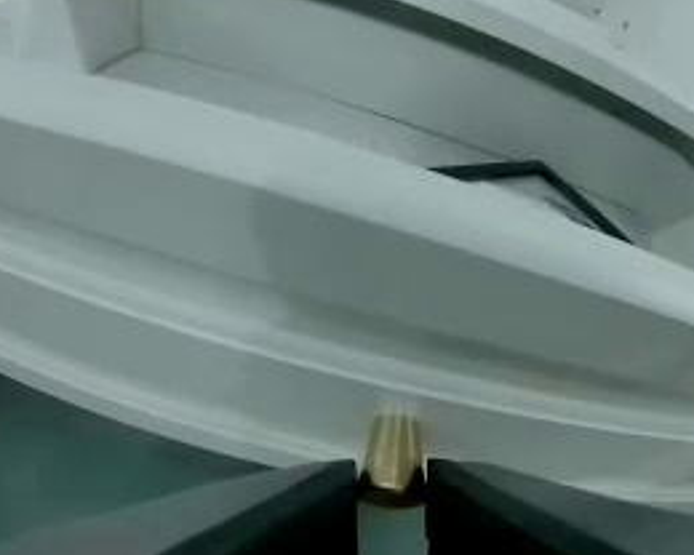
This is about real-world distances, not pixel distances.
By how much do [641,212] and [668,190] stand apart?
0.040m

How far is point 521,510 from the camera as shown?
0.068 m

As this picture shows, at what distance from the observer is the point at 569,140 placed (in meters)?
0.335

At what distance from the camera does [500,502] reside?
7.2 cm

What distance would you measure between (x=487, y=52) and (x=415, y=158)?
4.46 inches

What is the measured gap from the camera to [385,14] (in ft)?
0.965

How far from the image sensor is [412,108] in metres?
0.349

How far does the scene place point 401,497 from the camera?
0.097 metres

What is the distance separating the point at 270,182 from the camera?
8.1cm

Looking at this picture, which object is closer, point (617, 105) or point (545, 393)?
point (545, 393)

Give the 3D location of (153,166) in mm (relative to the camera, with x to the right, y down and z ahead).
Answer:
(-41, -23, 80)

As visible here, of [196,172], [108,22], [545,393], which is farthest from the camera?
[108,22]

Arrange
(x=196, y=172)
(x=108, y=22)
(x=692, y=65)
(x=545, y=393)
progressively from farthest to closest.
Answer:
(x=692, y=65), (x=108, y=22), (x=545, y=393), (x=196, y=172)

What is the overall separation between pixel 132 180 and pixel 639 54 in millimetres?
715

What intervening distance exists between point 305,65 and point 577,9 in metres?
0.647

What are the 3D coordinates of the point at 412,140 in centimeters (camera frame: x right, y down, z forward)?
(5.6, -12.2, 34.1)

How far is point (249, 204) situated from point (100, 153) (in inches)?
1.37

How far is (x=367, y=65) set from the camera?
1.080 feet

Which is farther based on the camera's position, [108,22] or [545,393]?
[108,22]

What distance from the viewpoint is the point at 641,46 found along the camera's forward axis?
0.474 meters

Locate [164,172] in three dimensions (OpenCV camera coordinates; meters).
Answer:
(-0.038, -0.022, 0.081)

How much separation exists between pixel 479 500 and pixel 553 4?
2.712 feet

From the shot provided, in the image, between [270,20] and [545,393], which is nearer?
[545,393]
